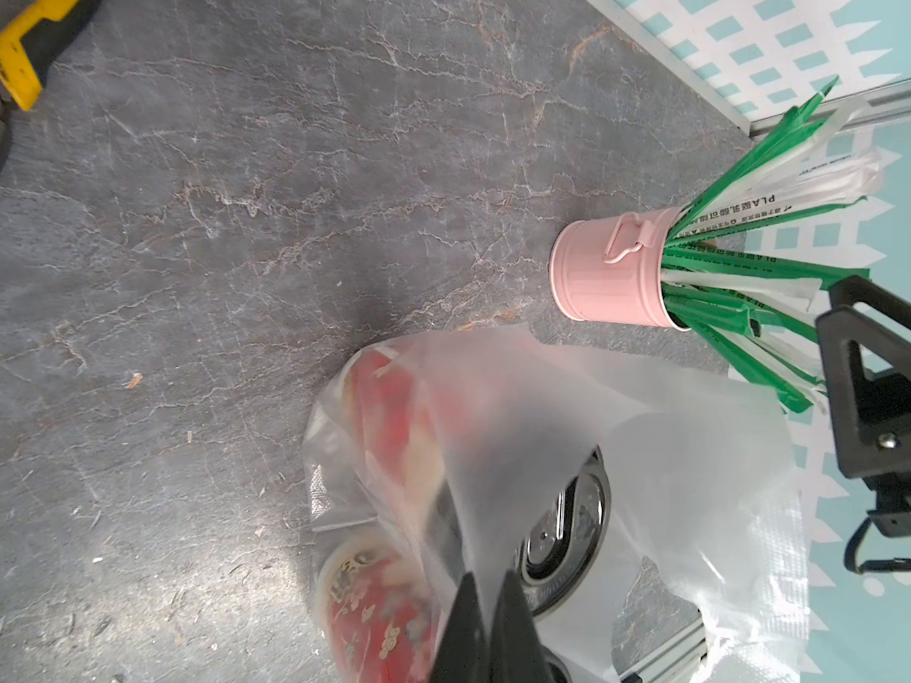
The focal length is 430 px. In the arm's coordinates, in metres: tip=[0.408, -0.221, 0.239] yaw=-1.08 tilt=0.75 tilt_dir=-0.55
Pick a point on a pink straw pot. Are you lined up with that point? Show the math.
Pink straw pot: pixel (608, 251)
Where the gripper would land if lowered vertically: (260, 408)
Offset right in the picture: about 0.250 m
Offset up in the picture: about 0.099 m
Picture right, in the arm's axes = (cos(yaw), sin(yaw)) = (cos(-1.08), sin(-1.08)) = (0.471, -0.882)
Picture up, in the arm's axes = (-sin(yaw), cos(yaw)) = (0.882, 0.471)
Move = offset right * picture right + offset up * picture up = 0.250 * (0.471, -0.882) + 0.099 * (0.882, 0.471) = (0.205, -0.174) m
Target = tip + move = (0.408, -0.221) + (0.205, -0.174) = (0.613, -0.395) m
Distance to move = sqrt(0.205^2 + (-0.174)^2) = 0.269 m
Lined up (within 0.02 m)? 0.269 >= 0.02, so no
